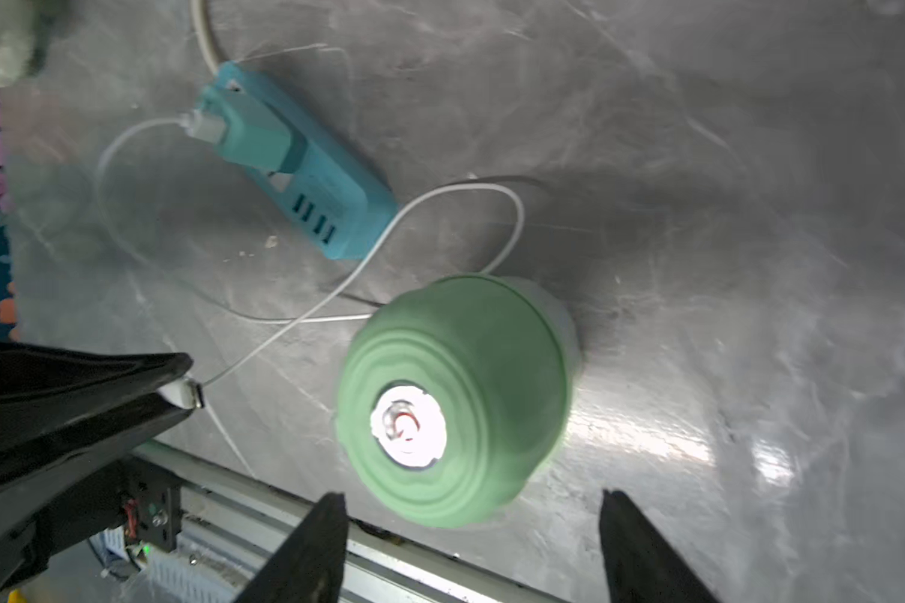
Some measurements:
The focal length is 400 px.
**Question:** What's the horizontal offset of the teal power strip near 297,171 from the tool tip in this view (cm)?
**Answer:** 11.1 centimeters left.

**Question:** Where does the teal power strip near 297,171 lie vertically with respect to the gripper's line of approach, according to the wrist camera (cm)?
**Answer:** 3.2 centimeters up.

